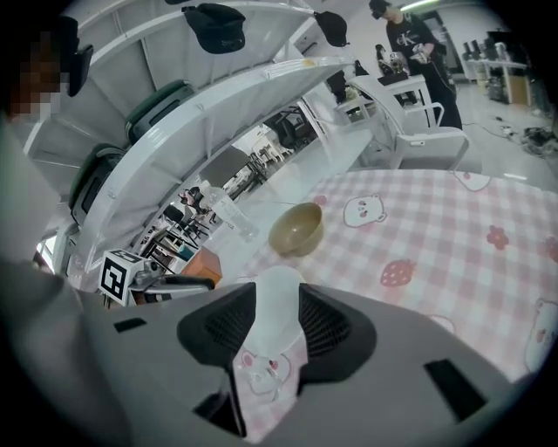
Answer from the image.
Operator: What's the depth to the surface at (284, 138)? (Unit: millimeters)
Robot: 1524 mm
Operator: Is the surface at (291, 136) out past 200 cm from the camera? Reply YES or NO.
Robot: NO
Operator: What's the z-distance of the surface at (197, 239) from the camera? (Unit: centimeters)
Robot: 299.3 cm
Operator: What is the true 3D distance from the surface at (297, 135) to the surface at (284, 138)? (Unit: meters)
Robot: 0.174 m
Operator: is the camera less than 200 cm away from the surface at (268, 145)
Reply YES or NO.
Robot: NO
